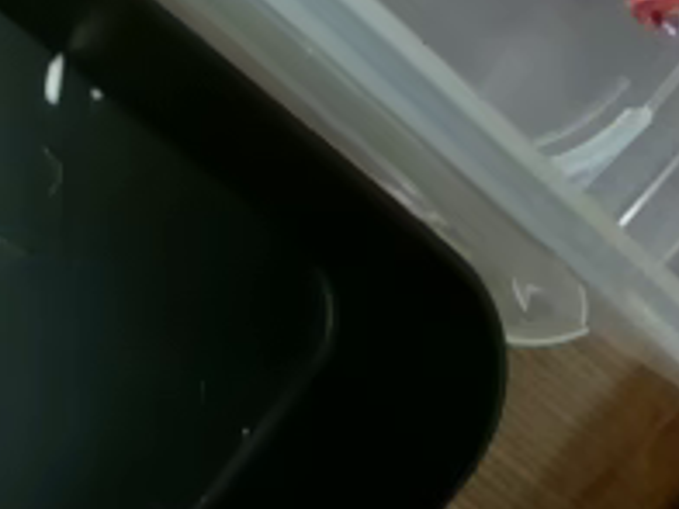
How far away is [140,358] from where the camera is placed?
19.1cm

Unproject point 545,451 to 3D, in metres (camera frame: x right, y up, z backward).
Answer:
(0.039, -0.039, -0.230)

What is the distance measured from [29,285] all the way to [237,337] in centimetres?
3.8

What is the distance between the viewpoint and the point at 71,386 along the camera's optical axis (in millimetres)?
187

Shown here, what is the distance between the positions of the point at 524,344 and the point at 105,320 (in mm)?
80

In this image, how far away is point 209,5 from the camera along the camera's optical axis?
17.5 cm

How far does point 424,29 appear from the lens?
0.649 feet

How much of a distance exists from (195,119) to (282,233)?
0.03 m

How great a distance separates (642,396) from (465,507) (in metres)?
0.04

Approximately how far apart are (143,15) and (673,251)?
4.49 inches

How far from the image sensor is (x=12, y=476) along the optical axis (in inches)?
7.34

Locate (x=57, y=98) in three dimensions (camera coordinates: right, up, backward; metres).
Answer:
(-0.044, 0.025, -0.175)

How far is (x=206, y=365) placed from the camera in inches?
7.68

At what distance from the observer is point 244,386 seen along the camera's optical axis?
19.9cm

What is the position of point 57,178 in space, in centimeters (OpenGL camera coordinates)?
(-4.5, 1.2, -17.8)

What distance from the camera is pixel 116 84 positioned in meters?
0.18

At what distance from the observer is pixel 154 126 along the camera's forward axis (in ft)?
0.59
